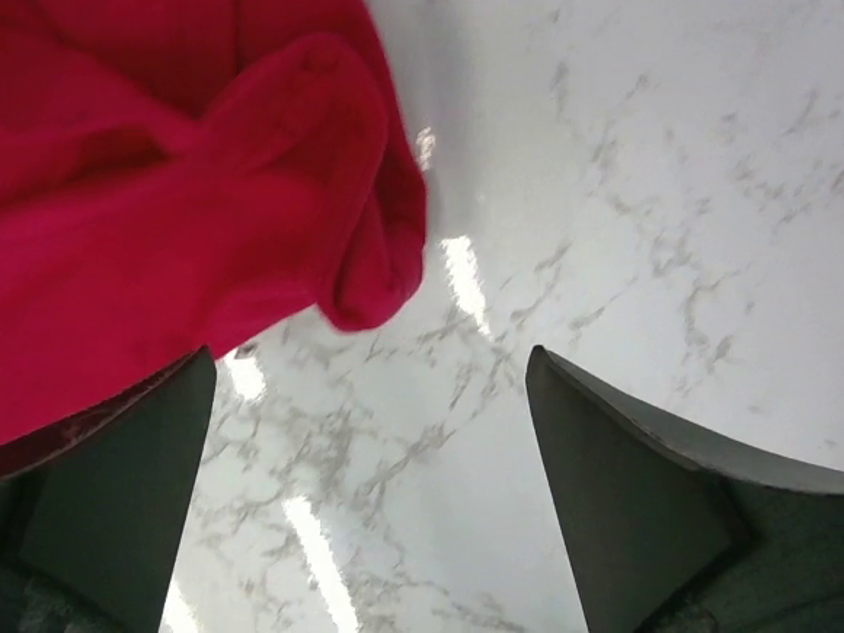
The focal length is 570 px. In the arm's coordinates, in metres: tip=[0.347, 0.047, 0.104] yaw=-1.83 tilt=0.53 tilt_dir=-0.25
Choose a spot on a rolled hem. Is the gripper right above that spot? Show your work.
Rolled hem: at (371, 262)
Where the gripper would land: (370, 292)
Gap right in the picture ≈ 0.001 m
Gap up in the picture ≈ 0.011 m
Picture right, in the arm's axes = (cos(yaw), sin(yaw)) = (cos(-1.83), sin(-1.83)) = (-0.256, -0.967)
Picture up, in the arm's axes = (-sin(yaw), cos(yaw)) = (0.967, -0.256)
Move = gap right × picture right + gap up × picture up = 0.001 × (-0.256, -0.967) + 0.011 × (0.967, -0.256) = (0.010, -0.004) m
Goal = tip + move = (0.347, 0.047) + (0.010, -0.004) = (0.357, 0.043) m
Length of the move = √(0.010² + (-0.004)²) = 0.011 m
Lined up (within 0.02 m)? 0.011 < 0.02, so yes
